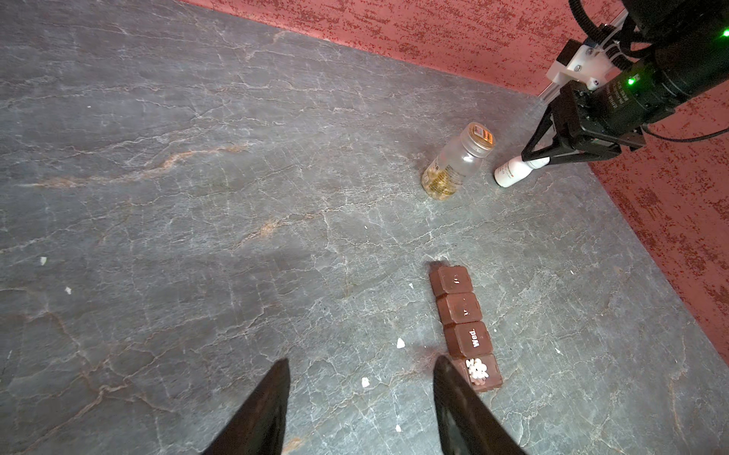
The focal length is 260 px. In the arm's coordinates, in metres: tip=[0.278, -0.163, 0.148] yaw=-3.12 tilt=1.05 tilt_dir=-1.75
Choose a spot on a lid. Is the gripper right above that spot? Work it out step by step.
Lid: pixel (477, 138)
Going straight down, the gripper lands at: (299, 386)
Offset right in the picture ≈ 0.159 m
Offset up in the picture ≈ 0.229 m
Picture right, in the arm's axes = (cos(yaw), sin(yaw)) = (cos(-3.12), sin(-3.12)) = (-1.000, -0.022)
Picture up, in the arm's axes = (-sin(yaw), cos(yaw)) = (0.022, -1.000)
Move = offset right · picture right + offset up · picture up = 0.159 · (-1.000, -0.022) + 0.229 · (0.022, -1.000) = (-0.154, -0.232) m
Goal = tip + move = (0.278, -0.163) + (-0.154, -0.232) = (0.124, -0.395) m
Distance to move = √((-0.154)² + (-0.232)²) = 0.278 m
Lined up (within 0.02 m)? 0.278 ≥ 0.02, so no
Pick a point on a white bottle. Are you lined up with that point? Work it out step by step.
White bottle: pixel (515, 169)
Going straight down, the gripper lands at: (299, 386)
Offset right in the picture ≈ 0.297 m
Offset up in the picture ≈ 0.276 m
Picture right, in the arm's axes = (cos(yaw), sin(yaw)) = (cos(-3.12), sin(-3.12)) = (-1.000, -0.022)
Picture up, in the arm's axes = (-sin(yaw), cos(yaw)) = (0.022, -1.000)
Move = offset right · picture right + offset up · picture up = 0.297 · (-1.000, -0.022) + 0.276 · (0.022, -1.000) = (-0.291, -0.283) m
Goal = tip + move = (0.278, -0.163) + (-0.291, -0.283) = (-0.013, -0.446) m
Distance to move = √((-0.291)² + (-0.283)²) = 0.406 m
Lined up (within 0.02 m)? 0.406 ≥ 0.02, so no
